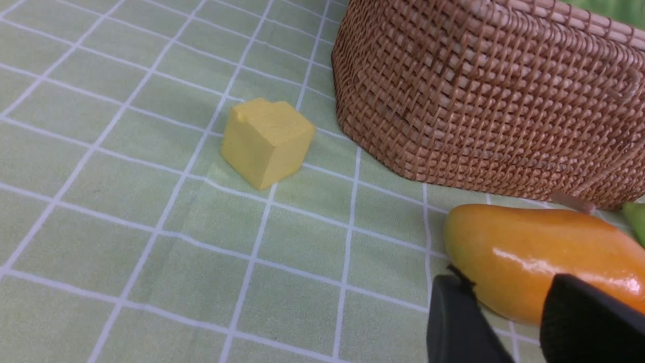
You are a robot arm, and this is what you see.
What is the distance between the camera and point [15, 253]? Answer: 18.4 cm.
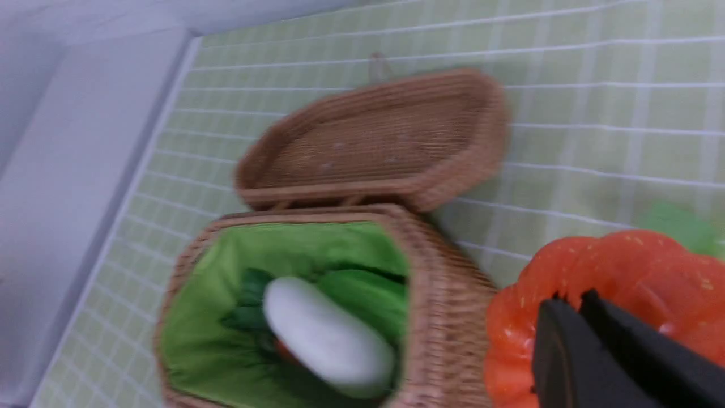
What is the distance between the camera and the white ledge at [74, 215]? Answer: 91.5 cm.
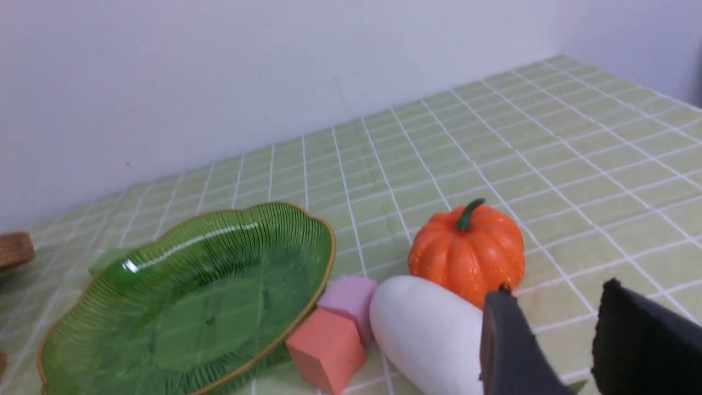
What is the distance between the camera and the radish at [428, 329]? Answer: 28.6 cm.
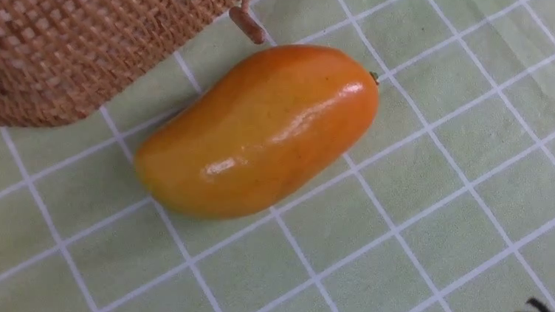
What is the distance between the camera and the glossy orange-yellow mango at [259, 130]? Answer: 29.3 cm.
